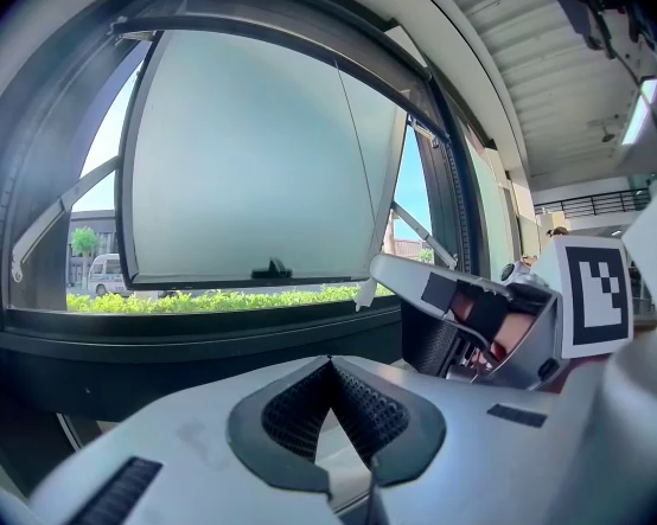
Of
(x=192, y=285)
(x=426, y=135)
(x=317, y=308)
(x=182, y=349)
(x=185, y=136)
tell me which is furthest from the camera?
(x=426, y=135)

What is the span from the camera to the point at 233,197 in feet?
1.32

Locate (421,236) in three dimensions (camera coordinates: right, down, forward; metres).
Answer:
(0.292, -0.083, 0.527)

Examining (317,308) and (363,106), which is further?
(363,106)

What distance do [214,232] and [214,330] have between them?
35.3 cm

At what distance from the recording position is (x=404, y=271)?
0.405 ft

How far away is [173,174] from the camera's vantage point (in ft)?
1.03

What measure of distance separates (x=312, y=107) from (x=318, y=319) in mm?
564

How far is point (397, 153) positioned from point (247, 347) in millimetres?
717

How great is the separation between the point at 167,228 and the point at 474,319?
54.6cm

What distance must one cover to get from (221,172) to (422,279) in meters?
0.47

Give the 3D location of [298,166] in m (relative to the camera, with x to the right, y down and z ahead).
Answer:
(-0.083, -0.267, 0.462)

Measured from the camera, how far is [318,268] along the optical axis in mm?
579

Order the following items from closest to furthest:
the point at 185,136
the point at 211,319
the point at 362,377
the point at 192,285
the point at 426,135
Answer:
the point at 362,377 < the point at 211,319 < the point at 185,136 < the point at 192,285 < the point at 426,135

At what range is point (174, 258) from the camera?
36.3cm

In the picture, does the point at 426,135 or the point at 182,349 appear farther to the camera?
the point at 426,135

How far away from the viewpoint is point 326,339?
17.5cm

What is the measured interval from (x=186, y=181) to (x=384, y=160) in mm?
619

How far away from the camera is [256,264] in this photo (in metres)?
0.48

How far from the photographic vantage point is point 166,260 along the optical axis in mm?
352

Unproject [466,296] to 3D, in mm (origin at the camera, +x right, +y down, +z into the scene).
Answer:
(83, 20, 91)

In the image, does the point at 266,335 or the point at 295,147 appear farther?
the point at 295,147

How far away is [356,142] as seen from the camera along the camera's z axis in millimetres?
523
